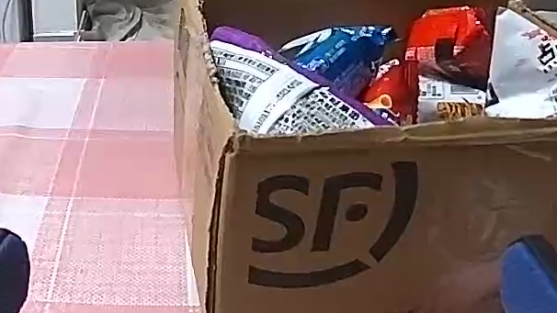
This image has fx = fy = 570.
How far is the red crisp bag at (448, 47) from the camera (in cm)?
32.5
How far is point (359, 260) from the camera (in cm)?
20.9
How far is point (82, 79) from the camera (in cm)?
50.3
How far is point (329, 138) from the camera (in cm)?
18.2
